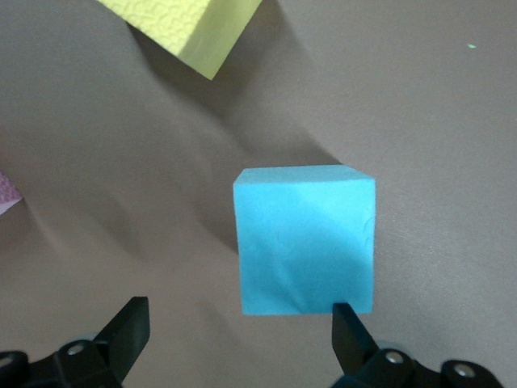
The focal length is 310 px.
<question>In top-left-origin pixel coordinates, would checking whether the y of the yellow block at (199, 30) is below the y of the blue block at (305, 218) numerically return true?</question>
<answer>yes</answer>
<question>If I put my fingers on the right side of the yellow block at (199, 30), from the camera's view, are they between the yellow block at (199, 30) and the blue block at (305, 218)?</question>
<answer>yes</answer>
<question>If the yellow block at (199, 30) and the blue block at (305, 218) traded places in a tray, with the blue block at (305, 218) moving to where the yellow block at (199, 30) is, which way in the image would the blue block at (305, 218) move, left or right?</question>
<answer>left</answer>
